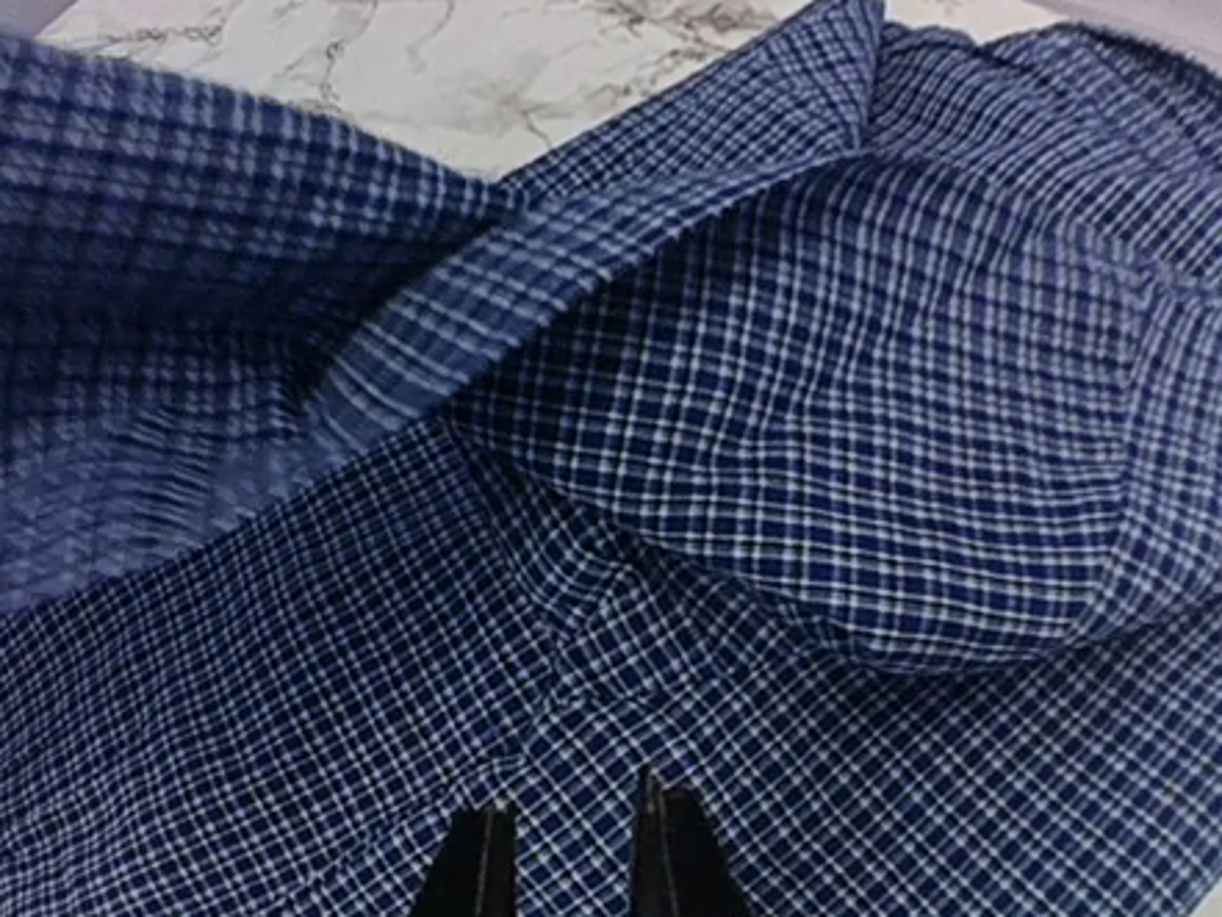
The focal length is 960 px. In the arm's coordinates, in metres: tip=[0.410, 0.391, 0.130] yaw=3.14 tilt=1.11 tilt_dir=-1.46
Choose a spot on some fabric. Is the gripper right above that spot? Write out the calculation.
Fabric: pixel (910, 447)
Where the gripper would land: (663, 910)
Gap right in the picture ~ 0.062 m
Gap up in the picture ~ 0.081 m
Picture right, in the arm's axes = (cos(yaw), sin(yaw)) = (cos(3.14), sin(3.14)) = (-1.000, 0.002)
Picture up, in the arm's axes = (-sin(yaw), cos(yaw)) = (-0.002, -1.000)
Move = gap right * picture right + gap up * picture up = 0.062 * (-1.000, 0.002) + 0.081 * (-0.002, -1.000) = (-0.062, -0.081) m
Target = tip + move = (0.410, 0.391) + (-0.062, -0.081) = (0.348, 0.310) m
Length of the move = sqrt((-0.062)**2 + (-0.081)**2) = 0.102 m
Lined up (within 0.02 m)? 0.102 >= 0.02, so no
